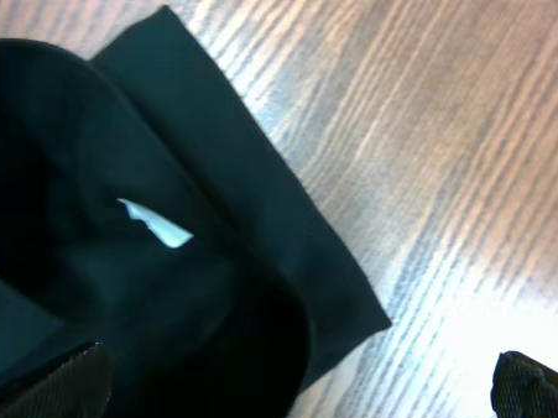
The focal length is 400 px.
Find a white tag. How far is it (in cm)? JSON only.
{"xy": [172, 235], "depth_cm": 21.0}
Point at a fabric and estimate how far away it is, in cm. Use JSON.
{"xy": [53, 136], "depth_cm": 17.8}
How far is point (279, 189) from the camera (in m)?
0.22
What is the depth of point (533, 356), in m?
0.24
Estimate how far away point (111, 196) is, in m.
0.20
